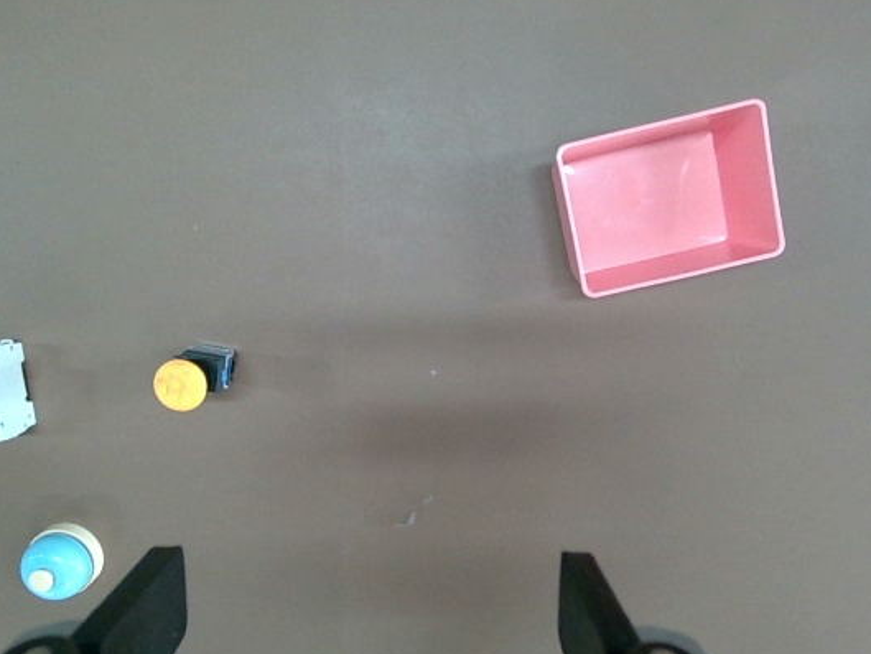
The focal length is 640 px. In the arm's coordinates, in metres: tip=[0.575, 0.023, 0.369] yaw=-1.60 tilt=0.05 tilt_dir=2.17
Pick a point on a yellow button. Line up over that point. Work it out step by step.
Yellow button: pixel (180, 383)
Spot straight below the gripper: (420, 342)
Offset right in the image ~ -0.174 m
Offset up in the image ~ -0.017 m
Image right, in the arm's axes = (cos(yaw), sin(yaw)) = (cos(-1.60), sin(-1.60)) = (-0.029, -1.000)
Image up, in the arm's axes = (-sin(yaw), cos(yaw)) = (1.000, -0.029)
Move = offset right * image right + offset up * image up = -0.174 * (-0.029, -1.000) + (-0.017) * (1.000, -0.029) = (-0.012, 0.174) m
Target = tip + move = (0.575, 0.023) + (-0.012, 0.174) = (0.563, 0.197) m
Length of the move = sqrt((-0.012)**2 + 0.174**2) = 0.174 m
Lined up to begin with (within 0.02 m)? 0.174 >= 0.02, so no
